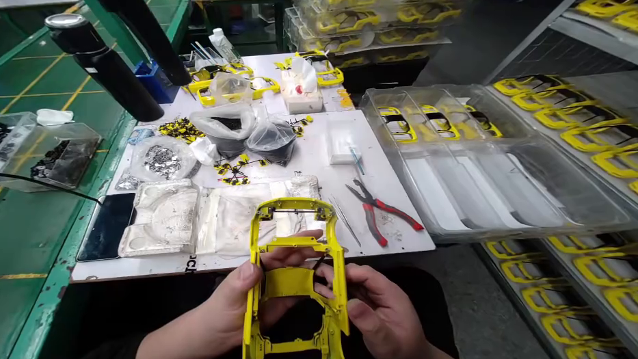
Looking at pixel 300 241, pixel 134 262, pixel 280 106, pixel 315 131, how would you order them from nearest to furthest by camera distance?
pixel 300 241, pixel 134 262, pixel 315 131, pixel 280 106

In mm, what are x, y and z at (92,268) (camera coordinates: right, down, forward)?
(-385, 203, 307)

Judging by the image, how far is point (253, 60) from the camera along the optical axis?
2509 mm

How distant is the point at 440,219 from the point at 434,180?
14.6cm

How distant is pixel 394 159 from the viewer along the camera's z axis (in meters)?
0.625

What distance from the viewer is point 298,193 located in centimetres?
41.7

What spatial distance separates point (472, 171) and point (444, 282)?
0.783m

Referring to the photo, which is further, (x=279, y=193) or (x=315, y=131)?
(x=315, y=131)

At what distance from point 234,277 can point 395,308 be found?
0.175 m

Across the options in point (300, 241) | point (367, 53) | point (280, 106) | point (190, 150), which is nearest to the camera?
point (300, 241)

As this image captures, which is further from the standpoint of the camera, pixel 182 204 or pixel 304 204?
pixel 182 204

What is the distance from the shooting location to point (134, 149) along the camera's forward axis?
1.358 ft

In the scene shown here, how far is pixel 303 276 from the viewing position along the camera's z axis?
10.19 inches

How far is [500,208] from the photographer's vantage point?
642 millimetres

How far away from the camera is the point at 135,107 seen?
1.566 feet

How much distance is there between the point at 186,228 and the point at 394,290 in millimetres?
314

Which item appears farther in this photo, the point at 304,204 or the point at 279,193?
the point at 279,193

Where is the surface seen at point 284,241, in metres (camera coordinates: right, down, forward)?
(-0.040, 0.091, 0.237)

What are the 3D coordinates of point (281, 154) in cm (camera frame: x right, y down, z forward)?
(-8.3, -7.1, 45.4)

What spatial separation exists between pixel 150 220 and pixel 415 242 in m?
0.455

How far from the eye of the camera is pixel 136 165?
0.400 m

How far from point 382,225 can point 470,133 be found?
0.576 m

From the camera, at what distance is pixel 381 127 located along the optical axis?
0.680 metres
